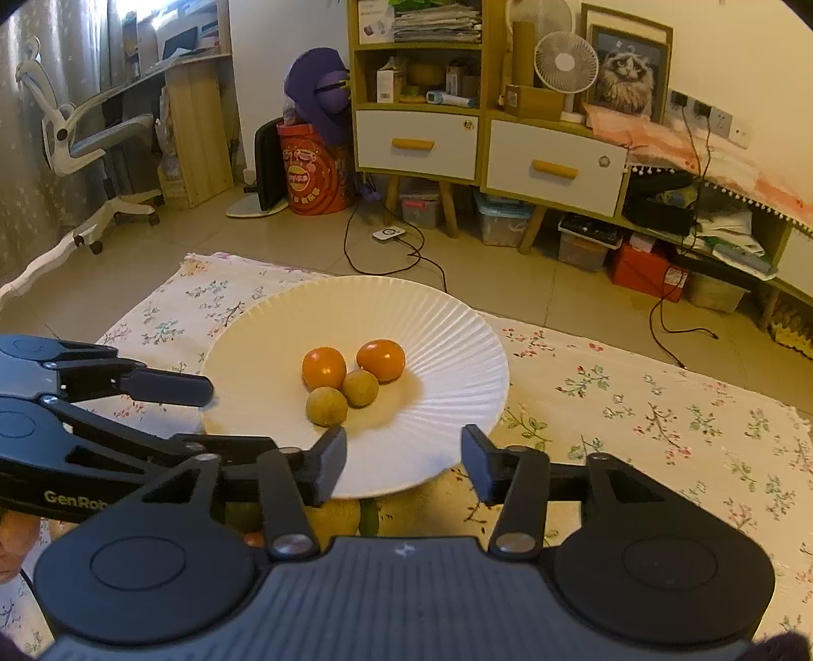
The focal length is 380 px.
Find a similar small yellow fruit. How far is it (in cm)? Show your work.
Pixel: (360, 386)
Endpoints: (352, 371), (370, 403)
Size in pixels = sqrt((370 - 352)**2 + (403 - 371)**2) = 37 px
Physical size ~ 2.5 cm
Depth = focal length * physical size / size in pixels = 380 * 2.5 / 37 = 25.7 cm
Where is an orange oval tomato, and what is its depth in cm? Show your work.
Pixel: (382, 359)
Endpoints: (364, 345), (402, 372)
Size in pixels = sqrt((402 - 364)**2 + (372 - 345)**2) = 47 px
Physical size ~ 3.3 cm
Depth = focal length * physical size / size in pixels = 380 * 3.3 / 47 = 26.7 cm
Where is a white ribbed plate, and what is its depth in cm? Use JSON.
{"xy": [405, 437], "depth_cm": 23.0}
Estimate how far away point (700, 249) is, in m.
0.737
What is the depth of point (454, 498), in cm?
21.3
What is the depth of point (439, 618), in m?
0.038
